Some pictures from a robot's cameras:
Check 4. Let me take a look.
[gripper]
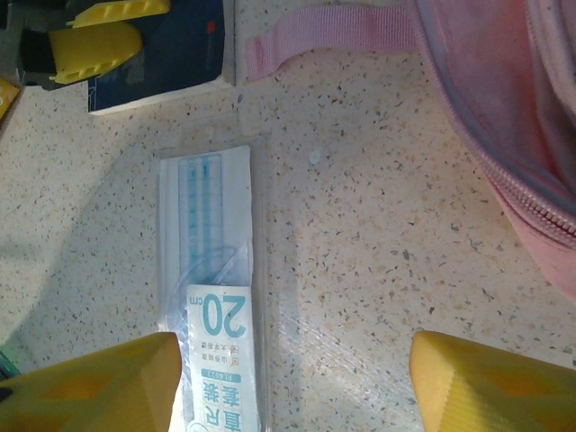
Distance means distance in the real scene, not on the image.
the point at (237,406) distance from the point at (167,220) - 0.126 m
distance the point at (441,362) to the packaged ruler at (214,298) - 0.162 m
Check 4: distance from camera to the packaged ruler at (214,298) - 0.216 m
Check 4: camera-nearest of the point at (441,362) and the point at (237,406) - the point at (441,362)
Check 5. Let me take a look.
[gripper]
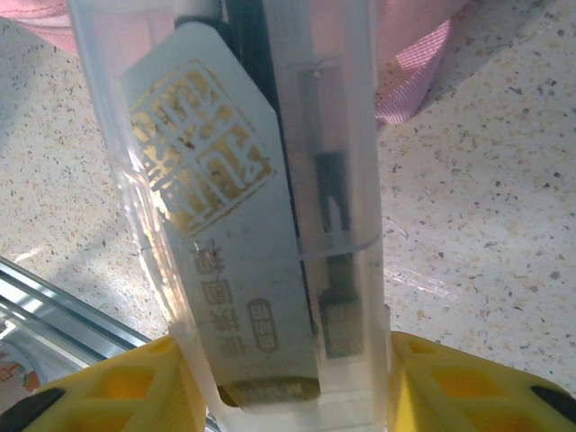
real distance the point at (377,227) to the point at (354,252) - 0.007 m
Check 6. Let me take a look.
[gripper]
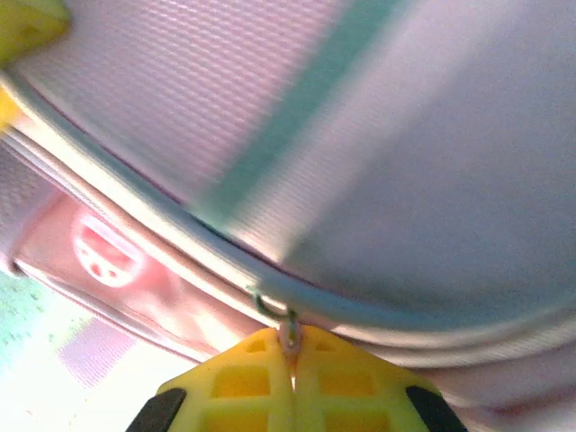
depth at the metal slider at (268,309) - 0.092 m
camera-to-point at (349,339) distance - 0.091 m
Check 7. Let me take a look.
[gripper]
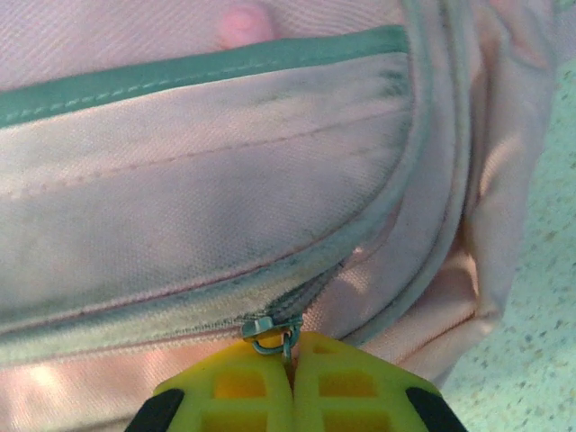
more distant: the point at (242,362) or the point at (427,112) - the point at (427,112)
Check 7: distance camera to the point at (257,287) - 0.095 m
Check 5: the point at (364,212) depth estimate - 0.063 m
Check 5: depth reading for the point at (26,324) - 0.327 m
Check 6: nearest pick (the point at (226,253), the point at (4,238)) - the point at (226,253)
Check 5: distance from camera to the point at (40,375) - 0.339 m
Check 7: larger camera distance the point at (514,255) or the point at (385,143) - the point at (514,255)
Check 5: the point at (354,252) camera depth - 0.064 m
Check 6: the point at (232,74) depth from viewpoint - 0.083 m
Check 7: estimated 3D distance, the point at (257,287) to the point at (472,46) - 0.121 m
